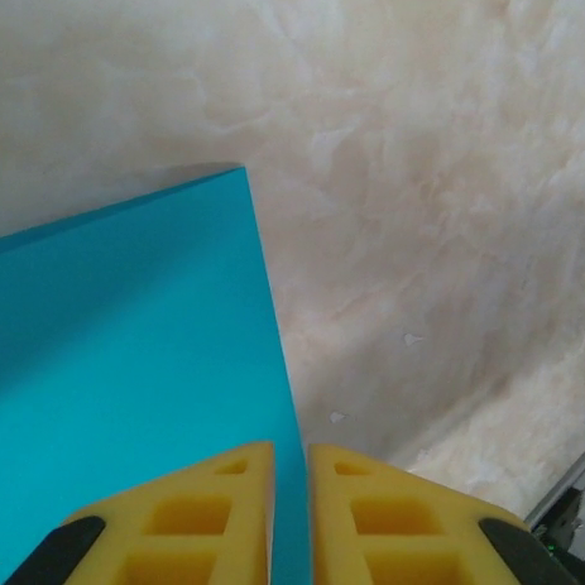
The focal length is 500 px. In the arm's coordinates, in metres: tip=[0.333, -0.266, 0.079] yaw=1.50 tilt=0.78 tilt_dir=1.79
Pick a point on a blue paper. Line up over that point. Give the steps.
Blue paper: pixel (81, 356)
Going straight down, the gripper lands at: (151, 377)
Gap right in the image ≈ -0.018 m
Gap up in the image ≈ 0.011 m
Image right, in the arm's axes = (cos(yaw), sin(yaw)) = (cos(1.50), sin(1.50)) = (0.071, 0.997)
Image up, in the arm's axes = (-sin(yaw), cos(yaw)) = (-0.997, 0.071)
Move = gap right × image right + gap up × image up = -0.018 × (0.071, 0.997) + 0.011 × (-0.997, 0.071) = (-0.012, -0.017) m
Target = tip + move = (0.333, -0.266) + (-0.012, -0.017) = (0.321, -0.283) m
Length of the move = √((-0.012)² + (-0.017)²) = 0.021 m
Lined up before moving (within 0.02 m)? 0.021 ≥ 0.02, so no
